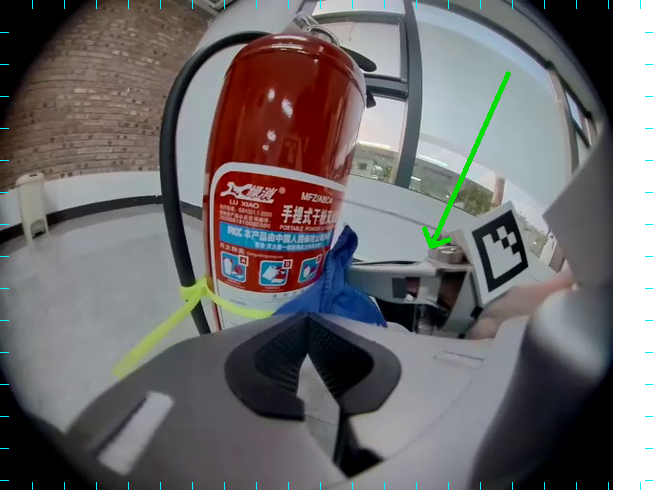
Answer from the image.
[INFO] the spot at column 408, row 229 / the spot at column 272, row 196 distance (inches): 21
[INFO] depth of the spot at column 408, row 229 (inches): 18
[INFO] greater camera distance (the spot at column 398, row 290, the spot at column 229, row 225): spot at column 398, row 290
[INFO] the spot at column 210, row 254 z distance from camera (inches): 4
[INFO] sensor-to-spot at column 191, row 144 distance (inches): 31
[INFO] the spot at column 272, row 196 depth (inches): 3
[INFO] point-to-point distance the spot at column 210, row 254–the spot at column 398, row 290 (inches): 6
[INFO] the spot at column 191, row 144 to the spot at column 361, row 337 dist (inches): 55
